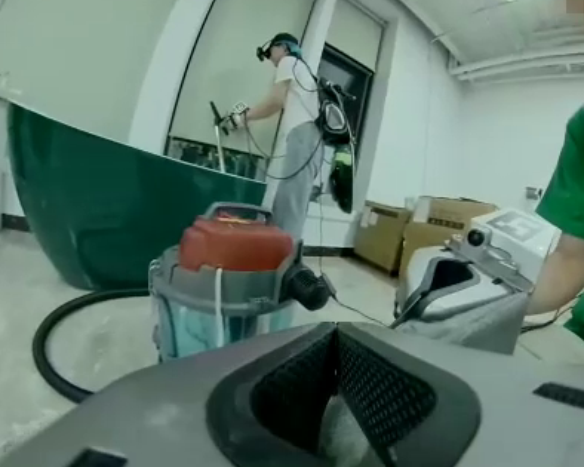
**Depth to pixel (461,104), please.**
87.3 in

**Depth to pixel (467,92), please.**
83.7 in

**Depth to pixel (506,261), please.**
5.8 in

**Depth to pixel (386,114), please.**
71.4 in

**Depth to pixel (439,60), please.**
75.6 in

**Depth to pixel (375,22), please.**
66.8 in

